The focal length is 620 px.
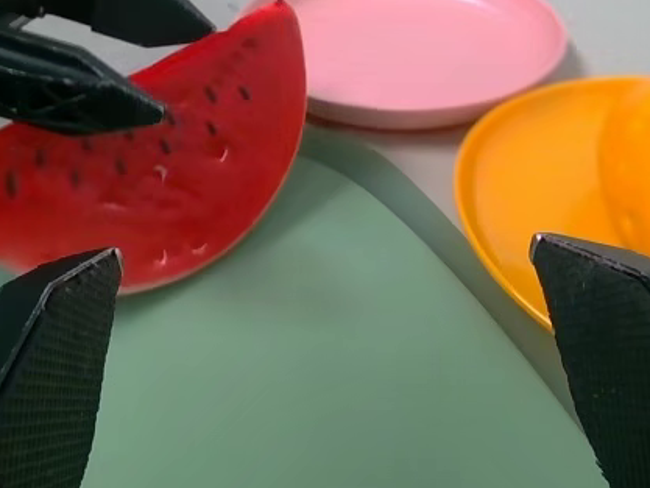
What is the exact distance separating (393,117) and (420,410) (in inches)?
6.16

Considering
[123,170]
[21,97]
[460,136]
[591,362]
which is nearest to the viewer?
[591,362]

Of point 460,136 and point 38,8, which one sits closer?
point 38,8

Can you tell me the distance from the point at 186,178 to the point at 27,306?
0.167m

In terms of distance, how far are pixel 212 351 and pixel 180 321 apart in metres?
0.020

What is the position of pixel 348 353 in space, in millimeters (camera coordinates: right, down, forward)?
(8, 39, 223)

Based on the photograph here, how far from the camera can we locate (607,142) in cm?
26.7

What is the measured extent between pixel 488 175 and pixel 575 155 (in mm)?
45

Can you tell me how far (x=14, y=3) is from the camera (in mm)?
238

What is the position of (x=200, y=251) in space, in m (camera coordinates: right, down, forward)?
(-0.050, 0.003, 0.245)

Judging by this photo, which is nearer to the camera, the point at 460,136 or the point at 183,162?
the point at 183,162

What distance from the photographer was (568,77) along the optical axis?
0.355 metres

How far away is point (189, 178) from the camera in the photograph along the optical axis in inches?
9.16

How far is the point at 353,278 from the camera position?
0.248 meters

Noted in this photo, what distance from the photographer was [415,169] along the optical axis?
0.297 metres

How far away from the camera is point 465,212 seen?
0.830ft

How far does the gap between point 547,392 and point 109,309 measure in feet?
0.533

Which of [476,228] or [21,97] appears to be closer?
[21,97]

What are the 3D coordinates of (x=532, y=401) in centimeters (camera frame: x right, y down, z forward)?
(6.7, 5.1, 20.8)

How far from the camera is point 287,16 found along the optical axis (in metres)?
0.240

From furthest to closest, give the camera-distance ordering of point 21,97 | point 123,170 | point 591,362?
1. point 123,170
2. point 21,97
3. point 591,362

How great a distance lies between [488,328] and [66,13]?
21.2 cm

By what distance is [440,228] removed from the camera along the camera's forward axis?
267 millimetres
